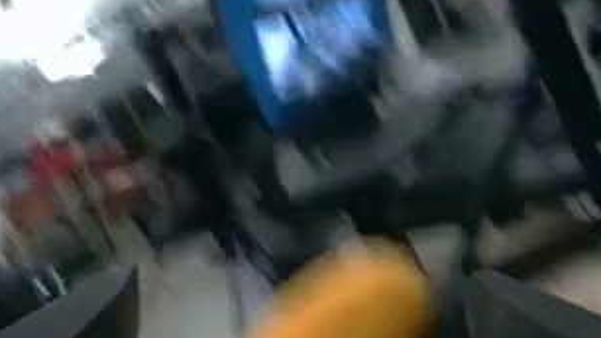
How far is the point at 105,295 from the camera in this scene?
0.296 feet

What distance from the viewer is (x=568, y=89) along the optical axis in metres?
0.706

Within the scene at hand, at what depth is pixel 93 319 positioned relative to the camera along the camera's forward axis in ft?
0.266

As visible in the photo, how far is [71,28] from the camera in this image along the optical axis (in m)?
4.047

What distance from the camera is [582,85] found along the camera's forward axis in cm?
70.3

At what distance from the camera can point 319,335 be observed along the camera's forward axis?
27.3cm

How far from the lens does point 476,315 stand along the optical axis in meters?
0.107
